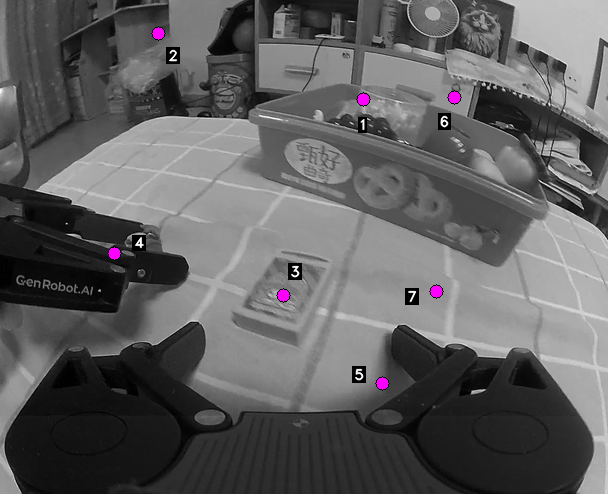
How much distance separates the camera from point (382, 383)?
132 millimeters from the camera.
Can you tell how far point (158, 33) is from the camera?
It's roughly 1305 millimeters from the lens.
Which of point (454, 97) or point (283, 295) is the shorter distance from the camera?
It looks like point (283, 295) is nearer.
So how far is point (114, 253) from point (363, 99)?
approx 257 millimeters
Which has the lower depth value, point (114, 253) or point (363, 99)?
Point (114, 253), it seems.
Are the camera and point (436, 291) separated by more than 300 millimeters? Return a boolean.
false
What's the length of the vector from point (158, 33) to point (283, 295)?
Approximately 1951 millimeters.
